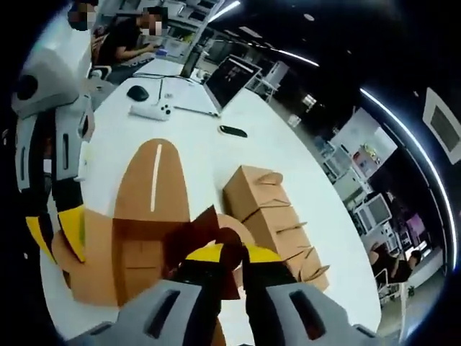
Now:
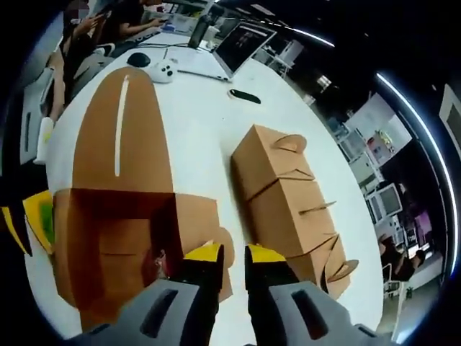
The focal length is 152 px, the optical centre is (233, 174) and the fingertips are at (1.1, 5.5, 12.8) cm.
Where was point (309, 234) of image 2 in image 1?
[285, 248]
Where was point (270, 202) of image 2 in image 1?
[255, 225]
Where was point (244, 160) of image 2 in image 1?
[234, 193]
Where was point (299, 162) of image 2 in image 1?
[277, 193]
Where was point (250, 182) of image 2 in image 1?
[239, 210]
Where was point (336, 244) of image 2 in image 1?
[310, 254]
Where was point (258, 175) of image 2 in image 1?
[245, 205]
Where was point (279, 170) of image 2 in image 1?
[260, 201]
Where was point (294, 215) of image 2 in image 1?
[273, 234]
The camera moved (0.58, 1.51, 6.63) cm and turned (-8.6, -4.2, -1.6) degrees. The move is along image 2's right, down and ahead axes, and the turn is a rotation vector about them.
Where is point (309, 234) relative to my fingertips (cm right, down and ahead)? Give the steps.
In image 1: (285, 248)
Lens distortion: too large to triangulate
Depth ~ 15.2 cm
Right of the camera ~ 8.8 cm
Down from the camera ~ 7.1 cm
From the fingertips = (right, down, depth) - fingertips = (8.8, 7.1, 15.2) - (1.1, 5.5, 12.8) = (7.7, 1.6, 2.4) cm
Would the fingertips close on that exact spot? no
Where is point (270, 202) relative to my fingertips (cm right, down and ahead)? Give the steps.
In image 1: (255, 225)
Lens distortion: small
With the camera's turn undone = (255, 225) rotated by (8.6, 4.2, 1.6) degrees = (264, 202)
Shift in x = 264 - 270 = -6 px, too small to triangulate
Depth ~ 18.9 cm
Right of the camera ~ 4.7 cm
Down from the camera ~ 3.6 cm
From the fingertips = (right, down, depth) - fingertips = (4.7, 3.6, 18.9) - (1.1, 5.5, 12.8) = (3.6, -1.9, 6.1) cm
Would the fingertips close on that exact spot? no
